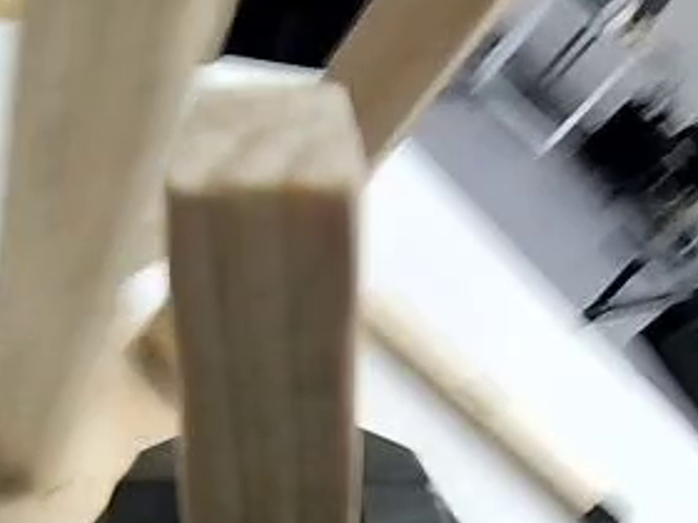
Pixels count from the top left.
### Say the depth of the spot at pixel column 307, row 90. Give it in inches. No need to be exact.
3 inches

### Which is at less depth: the spot at pixel column 66, row 320 or the spot at pixel column 330, row 382?
the spot at pixel column 330, row 382

### From this vantage point, how far off is the spot at pixel column 183, row 140? Give it in inches. No need to be exact.
2 inches

### Estimate the true distance between the spot at pixel column 330, row 382 and the spot at pixel column 66, row 320. Give it in inches. No need to be exact.
6 inches

### Find out if the spot at pixel column 240, row 105 is farther than 6 inches from the camera
Write 1 for yes and 0 for no.
0

### does the spot at pixel column 213, row 222 exceed 1 inch in distance from the camera
Write 1 for yes and 0 for no.
1

### Has the spot at pixel column 260, row 359 got more than 0.84 inches of space between it and the camera? Write 1 for yes and 0 for no.
1

